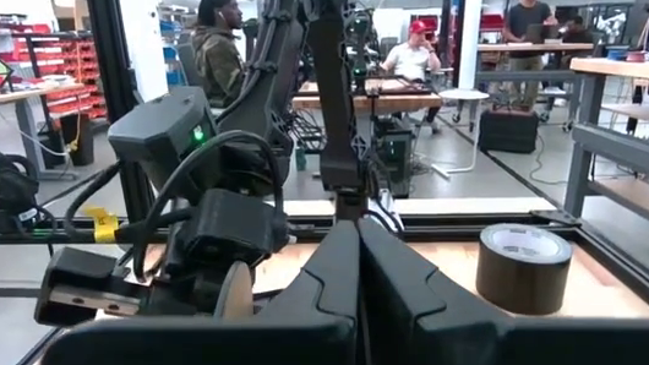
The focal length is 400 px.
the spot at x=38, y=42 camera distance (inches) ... 139
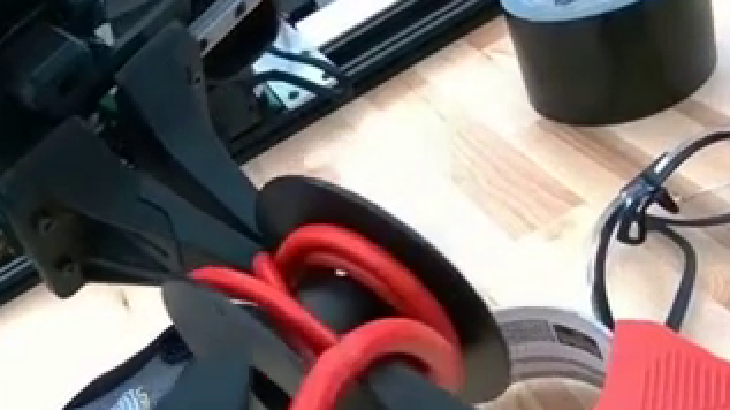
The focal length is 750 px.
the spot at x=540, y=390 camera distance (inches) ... 13
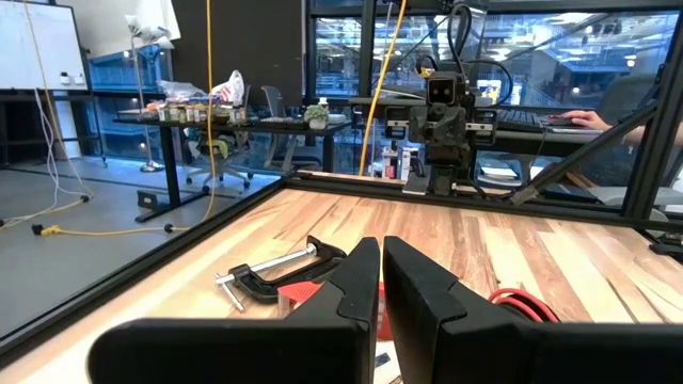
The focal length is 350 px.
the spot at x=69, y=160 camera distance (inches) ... 174
